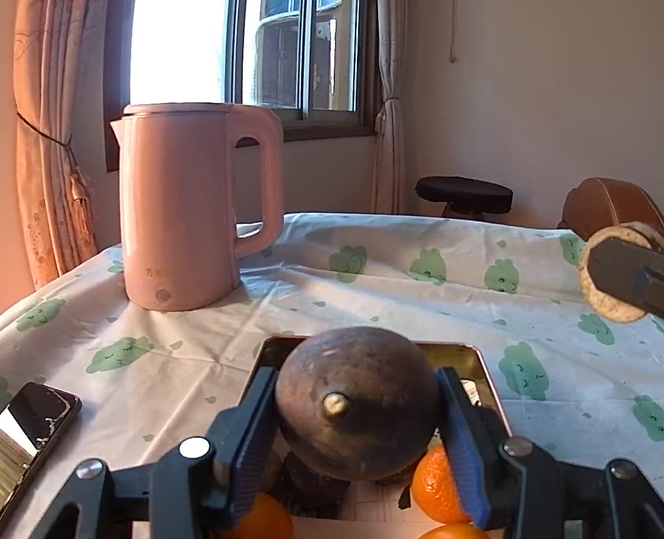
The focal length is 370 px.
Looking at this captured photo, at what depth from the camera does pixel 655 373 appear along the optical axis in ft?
0.819

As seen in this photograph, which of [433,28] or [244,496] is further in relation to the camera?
[433,28]

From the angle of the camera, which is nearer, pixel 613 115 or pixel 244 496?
pixel 244 496

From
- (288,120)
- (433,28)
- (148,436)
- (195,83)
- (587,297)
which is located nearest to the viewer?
(587,297)

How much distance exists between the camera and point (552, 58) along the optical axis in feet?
6.081

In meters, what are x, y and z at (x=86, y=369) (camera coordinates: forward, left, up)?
(0.270, 0.221, -0.086)

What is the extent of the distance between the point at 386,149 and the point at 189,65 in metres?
1.451

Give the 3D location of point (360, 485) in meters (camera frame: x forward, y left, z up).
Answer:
(0.187, -0.015, -0.124)

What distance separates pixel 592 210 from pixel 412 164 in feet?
4.714

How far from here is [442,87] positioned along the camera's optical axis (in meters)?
2.308

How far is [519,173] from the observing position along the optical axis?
2246mm

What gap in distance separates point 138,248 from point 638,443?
0.484 m

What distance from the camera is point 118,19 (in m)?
0.770

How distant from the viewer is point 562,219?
6.512 feet

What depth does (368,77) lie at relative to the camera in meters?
2.176

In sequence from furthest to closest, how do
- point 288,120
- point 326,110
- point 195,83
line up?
1. point 326,110
2. point 288,120
3. point 195,83

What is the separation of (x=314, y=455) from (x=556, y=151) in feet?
8.604

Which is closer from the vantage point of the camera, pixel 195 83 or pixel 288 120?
pixel 195 83

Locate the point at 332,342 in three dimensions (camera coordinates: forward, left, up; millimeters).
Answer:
(101, 0, -20)

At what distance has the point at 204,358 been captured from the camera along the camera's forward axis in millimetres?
298

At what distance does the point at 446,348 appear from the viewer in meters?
0.246

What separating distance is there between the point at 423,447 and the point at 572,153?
102.98 inches

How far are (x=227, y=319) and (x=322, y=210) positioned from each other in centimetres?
167.2
